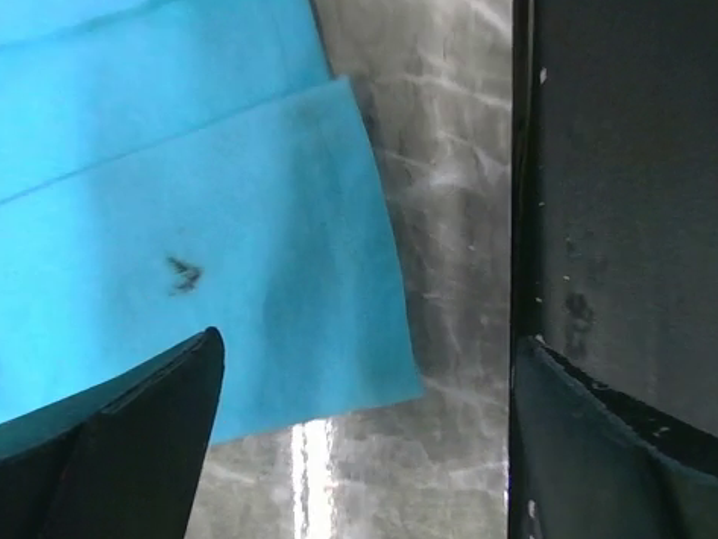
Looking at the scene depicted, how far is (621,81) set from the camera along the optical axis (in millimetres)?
167

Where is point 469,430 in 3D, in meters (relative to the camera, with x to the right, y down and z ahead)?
(0.034, 0.050, 0.182)

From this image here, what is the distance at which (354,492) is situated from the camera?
0.619 ft

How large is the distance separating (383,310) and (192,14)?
0.350ft

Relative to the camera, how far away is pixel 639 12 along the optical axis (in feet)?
0.54

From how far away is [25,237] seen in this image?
7.72 inches

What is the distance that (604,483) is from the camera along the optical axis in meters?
0.08

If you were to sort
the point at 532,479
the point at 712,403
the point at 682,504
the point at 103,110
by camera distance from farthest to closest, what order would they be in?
the point at 103,110, the point at 712,403, the point at 532,479, the point at 682,504

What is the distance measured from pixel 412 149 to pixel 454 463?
9.8 cm

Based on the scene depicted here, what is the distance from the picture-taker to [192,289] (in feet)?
0.62

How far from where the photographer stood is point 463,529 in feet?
0.60

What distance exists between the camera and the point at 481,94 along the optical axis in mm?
175

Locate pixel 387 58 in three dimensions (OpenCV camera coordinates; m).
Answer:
(0.009, -0.063, 0.177)

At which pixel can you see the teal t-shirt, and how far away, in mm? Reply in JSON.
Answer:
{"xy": [135, 184], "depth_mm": 190}

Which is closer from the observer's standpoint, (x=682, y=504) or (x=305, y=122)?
(x=682, y=504)

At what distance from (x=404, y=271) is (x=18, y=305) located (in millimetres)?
127

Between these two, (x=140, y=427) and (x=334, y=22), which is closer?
(x=140, y=427)

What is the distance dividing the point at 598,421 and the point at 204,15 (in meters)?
0.16
